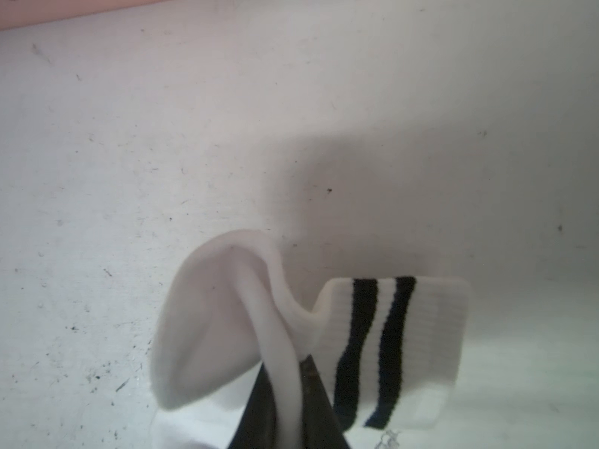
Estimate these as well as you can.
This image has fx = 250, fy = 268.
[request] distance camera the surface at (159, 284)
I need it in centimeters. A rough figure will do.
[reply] About 14 cm.
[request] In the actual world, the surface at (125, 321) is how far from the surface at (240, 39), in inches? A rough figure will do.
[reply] About 6 in.
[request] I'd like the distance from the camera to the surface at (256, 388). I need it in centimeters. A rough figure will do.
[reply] About 7 cm.
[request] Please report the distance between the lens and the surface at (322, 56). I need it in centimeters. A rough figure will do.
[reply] About 13 cm.
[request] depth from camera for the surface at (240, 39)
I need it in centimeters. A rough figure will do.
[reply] About 13 cm.
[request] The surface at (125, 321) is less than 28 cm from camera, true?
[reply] Yes.
